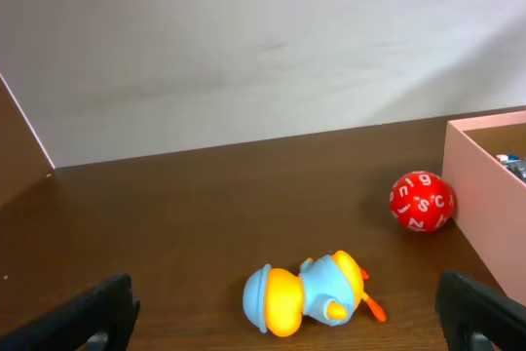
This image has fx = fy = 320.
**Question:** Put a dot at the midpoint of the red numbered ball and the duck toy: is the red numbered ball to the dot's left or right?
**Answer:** right

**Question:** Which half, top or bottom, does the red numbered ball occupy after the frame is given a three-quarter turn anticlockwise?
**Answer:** bottom

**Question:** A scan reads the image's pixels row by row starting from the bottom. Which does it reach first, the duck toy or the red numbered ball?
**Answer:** the duck toy

